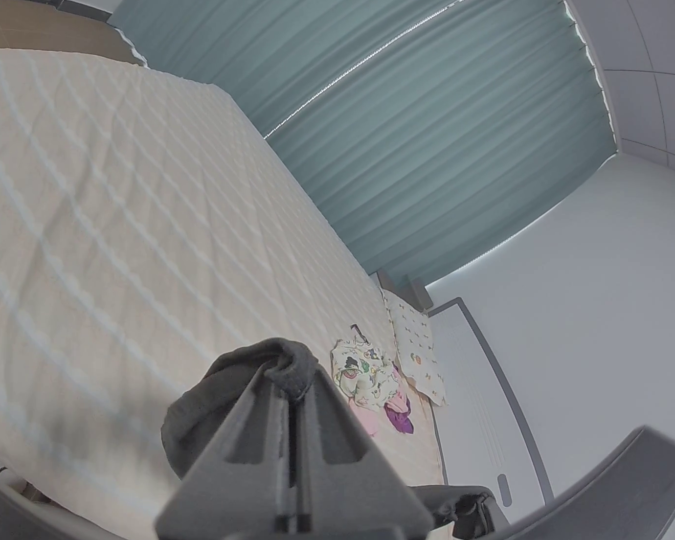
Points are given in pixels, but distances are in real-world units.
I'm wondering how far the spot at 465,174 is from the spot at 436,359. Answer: 1.24 meters
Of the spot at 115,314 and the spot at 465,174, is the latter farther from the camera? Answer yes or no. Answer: yes
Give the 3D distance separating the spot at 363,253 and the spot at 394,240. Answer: 0.26 meters
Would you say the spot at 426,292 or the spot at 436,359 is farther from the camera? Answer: the spot at 426,292
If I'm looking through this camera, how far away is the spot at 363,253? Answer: 2.00 meters
